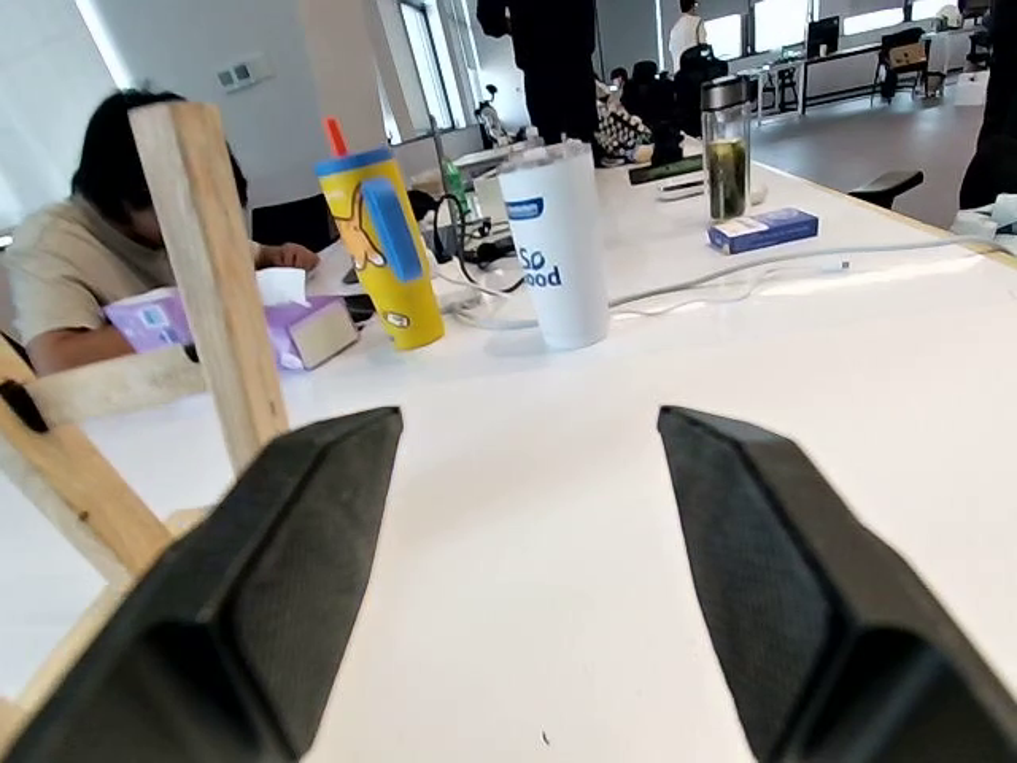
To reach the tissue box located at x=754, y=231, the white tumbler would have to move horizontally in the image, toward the right.
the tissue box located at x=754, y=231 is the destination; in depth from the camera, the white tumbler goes farther
